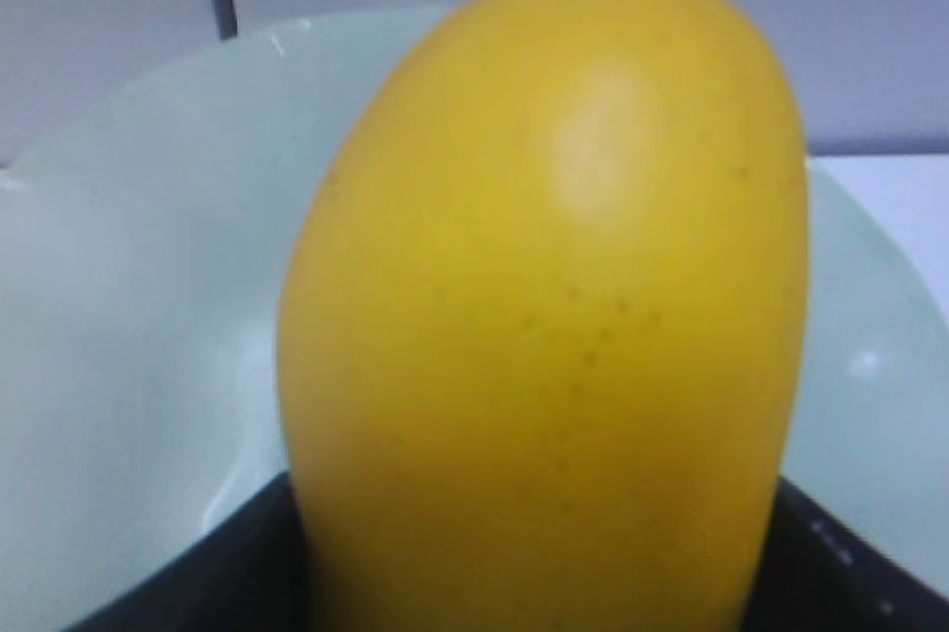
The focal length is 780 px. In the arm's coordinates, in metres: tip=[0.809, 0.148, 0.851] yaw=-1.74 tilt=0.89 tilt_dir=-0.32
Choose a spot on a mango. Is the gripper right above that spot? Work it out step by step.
Mango: pixel (540, 347)
Going straight down, the gripper lands at: (524, 523)
Error right in the image ≈ -0.009 m (measured in the arm's xy plane; from this camera angle, the point appears right of the landing spot)
Error up in the image ≈ 0.004 m
Image right, in the arm's axes = (cos(yaw), sin(yaw)) = (cos(-1.74), sin(-1.74)) = (-0.168, -0.986)
Image up, in the arm's axes = (-sin(yaw), cos(yaw)) = (0.986, -0.168)
Move = error right · image right + error up · image up = -0.009 · (-0.168, -0.986) + 0.004 · (0.986, -0.168) = (0.005, 0.008) m
New position = tip + move = (0.809, 0.148) + (0.005, 0.008) = (0.814, 0.156) m
Distance to move = √(0.005² + 0.008²) = 0.009 m
Lined up (within 0.02 m)? 0.009 < 0.02, so yes
